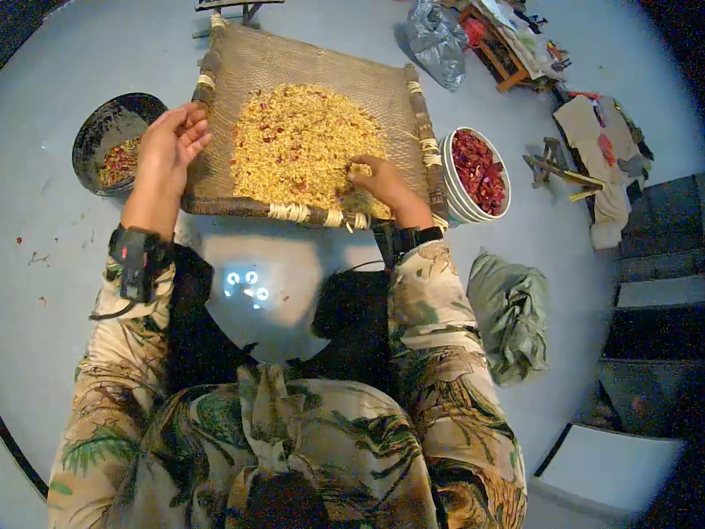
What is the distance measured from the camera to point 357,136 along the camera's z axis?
58.6 centimetres

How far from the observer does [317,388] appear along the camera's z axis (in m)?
0.266

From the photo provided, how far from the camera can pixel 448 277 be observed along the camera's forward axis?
1.177 ft

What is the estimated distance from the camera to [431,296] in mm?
353

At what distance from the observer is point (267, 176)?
0.511 meters

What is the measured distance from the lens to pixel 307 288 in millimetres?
824

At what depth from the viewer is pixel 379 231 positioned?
43.6 centimetres

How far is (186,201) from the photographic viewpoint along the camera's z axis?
15.38 inches

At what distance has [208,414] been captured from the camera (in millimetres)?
190
